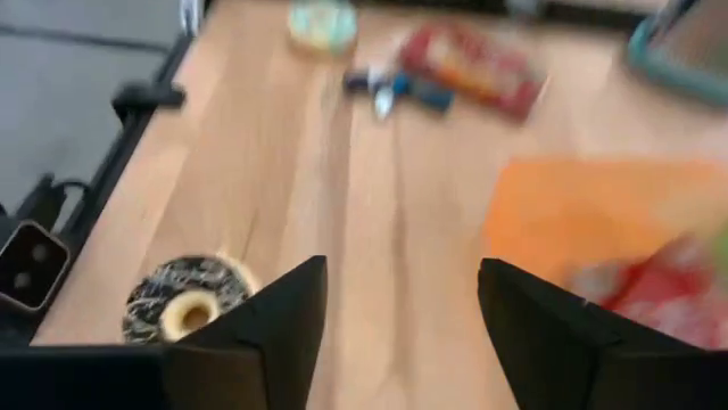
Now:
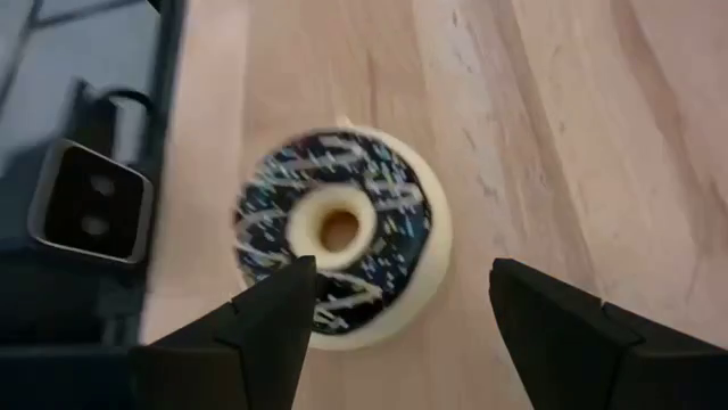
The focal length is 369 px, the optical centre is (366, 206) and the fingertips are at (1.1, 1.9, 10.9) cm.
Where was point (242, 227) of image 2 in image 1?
[133, 305]
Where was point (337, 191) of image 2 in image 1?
[201, 295]
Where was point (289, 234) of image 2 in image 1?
[163, 315]
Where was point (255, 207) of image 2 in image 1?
[145, 294]
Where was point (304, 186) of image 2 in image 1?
[181, 288]
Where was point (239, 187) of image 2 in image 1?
[137, 274]
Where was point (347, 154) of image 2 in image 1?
[215, 275]
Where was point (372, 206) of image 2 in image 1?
[218, 309]
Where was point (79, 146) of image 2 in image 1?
[35, 223]
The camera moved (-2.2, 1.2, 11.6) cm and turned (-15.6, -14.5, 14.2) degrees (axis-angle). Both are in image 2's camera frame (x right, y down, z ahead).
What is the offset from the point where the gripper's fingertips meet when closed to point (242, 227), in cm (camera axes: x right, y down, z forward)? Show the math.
Match in image 1: (133, 305)
Lens distortion: small, but the point shifts too little to triangulate reliably
Depth ≈ 13.2 cm
Right of the camera = (x - centre x) · depth / focal length = (242 - 366) · 13.2 / 369 = -4.4 cm
Down from the camera = (y - centre y) · depth / focal length = (227 - 206) · 13.2 / 369 = 0.8 cm
From the fingertips = (right, down, depth) - fingertips = (-4.4, 0.8, 13.2) - (1.1, 1.9, 10.9) = (-5.5, -1.1, 2.3) cm
Is that point where the fingertips would close? no
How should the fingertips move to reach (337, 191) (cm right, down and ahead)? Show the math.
Match in image 1: (201, 295)
Lens distortion: small, but the point shifts too little to triangulate reliably
Depth ≈ 13.1 cm
Right of the camera = (x - centre x) · depth / focal length = (337 - 366) · 13.1 / 369 = -1.0 cm
Down from the camera = (y - centre y) · depth / focal length = (191 - 206) · 13.1 / 369 = -0.5 cm
From the fingertips = (right, down, depth) - fingertips = (-1.0, -0.5, 13.1) - (1.1, 1.9, 10.9) = (-2.1, -2.4, 2.2) cm
Is that point where the fingertips would close? no
